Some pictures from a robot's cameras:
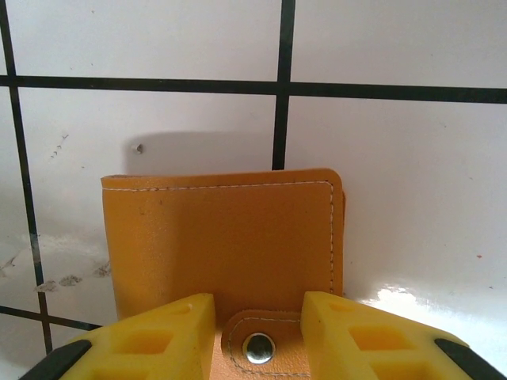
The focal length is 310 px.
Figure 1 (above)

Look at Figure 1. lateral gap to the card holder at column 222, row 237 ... Left: 1.1 cm
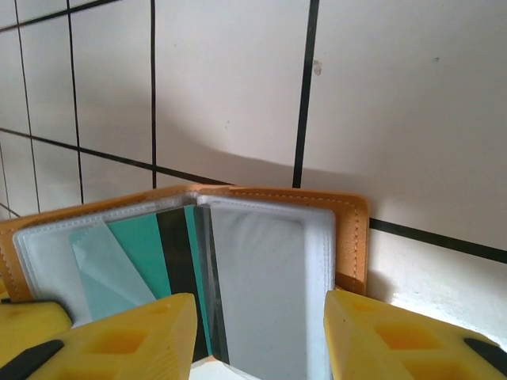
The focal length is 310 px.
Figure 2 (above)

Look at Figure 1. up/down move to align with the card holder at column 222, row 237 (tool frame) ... Up: 2.0 cm
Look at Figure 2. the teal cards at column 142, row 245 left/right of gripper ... Left
